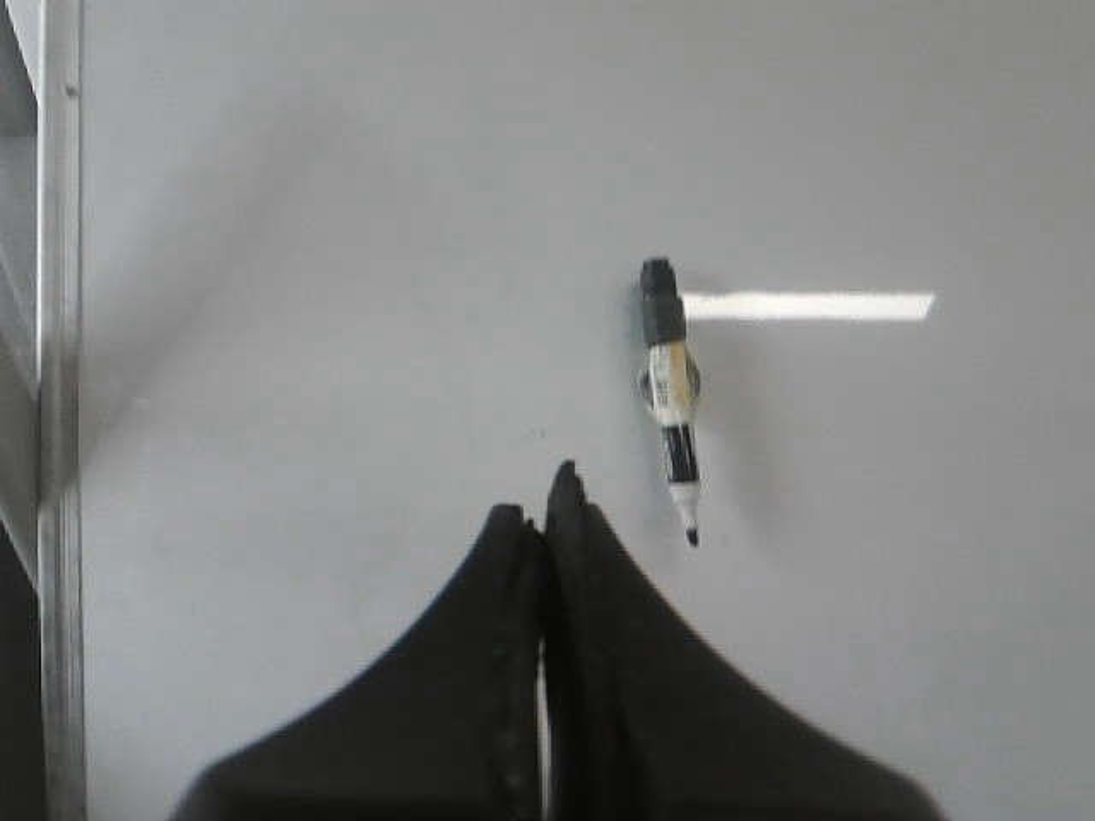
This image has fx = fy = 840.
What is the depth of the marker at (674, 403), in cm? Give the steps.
Physical size: about 13.5 cm
Opposite edges: (658, 258), (690, 543)
Size in the image = sqrt((690 - 658)^2 + (543 - 258)^2) = 287 px
Depth = focal length * physical size / size in the image = 840 * 13.5 / 287 = 39.5 cm
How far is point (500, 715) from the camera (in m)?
0.07
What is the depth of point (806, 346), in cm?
40.5
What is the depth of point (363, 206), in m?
0.42
